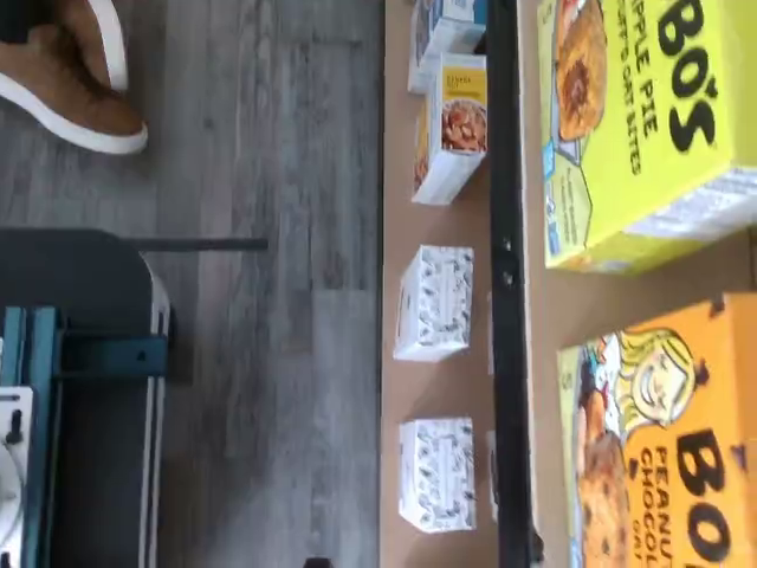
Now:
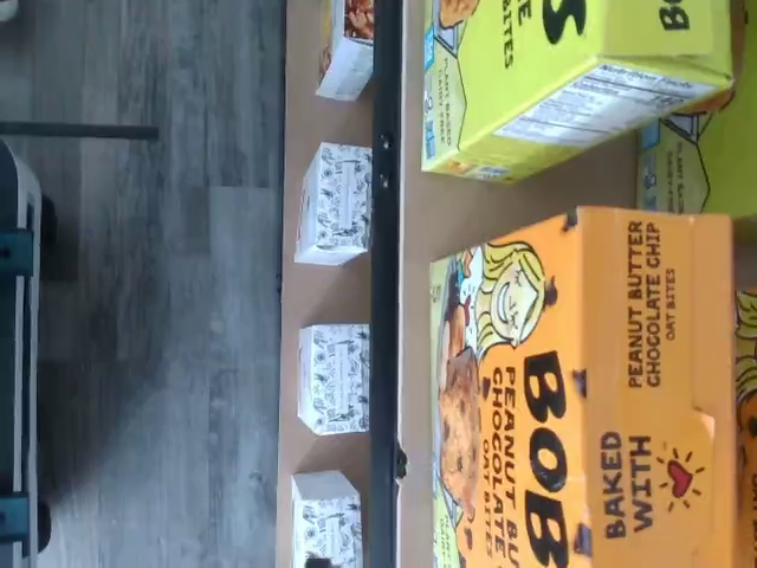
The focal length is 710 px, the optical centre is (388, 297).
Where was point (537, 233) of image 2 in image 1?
[681, 319]
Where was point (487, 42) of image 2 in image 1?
[612, 152]
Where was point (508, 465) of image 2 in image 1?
[663, 542]
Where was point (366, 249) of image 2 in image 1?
[469, 344]
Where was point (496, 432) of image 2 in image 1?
[647, 511]
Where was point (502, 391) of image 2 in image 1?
[652, 470]
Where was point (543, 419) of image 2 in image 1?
[701, 494]
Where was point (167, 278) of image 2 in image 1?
[273, 377]
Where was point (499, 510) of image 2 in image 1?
out of view
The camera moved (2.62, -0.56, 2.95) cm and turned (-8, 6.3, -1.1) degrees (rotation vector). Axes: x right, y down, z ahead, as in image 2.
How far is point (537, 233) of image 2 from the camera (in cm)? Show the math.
Same point in image 1: (681, 319)
Lens distortion: small
Without the rotation = (681, 319) rotated by (8, -6.3, 1.1) degrees = (595, 225)
Parallax in x = 595 - 537 = 58 px
Pixels from centre = 595 - 388 = 207 px
Depth = (focal length * move right - pixels from centre * move ahead) / parallax = (710 * 2.62 - 207 * 2.95) / 58 = (1860.2 - 610.65) / 58 = 1249.55 / 58 = 21.5 cm
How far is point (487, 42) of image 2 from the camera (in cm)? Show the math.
Same point in image 1: (612, 152)
Lens distortion: small
Without the rotation = (612, 152) rotated by (8, -6.3, 1.1) degrees = (539, 54)
Parallax in x = 539 - 487 = 52 px
Pixels from centre = 539 - 388 = 151 px
Depth = (focal length * move right - pixels from centre * move ahead) / parallax = (710 * 2.62 - 151 * 2.95) / 52 = (1860.2 - 445.45) / 52 = 1414.75 / 52 = 27.2 cm
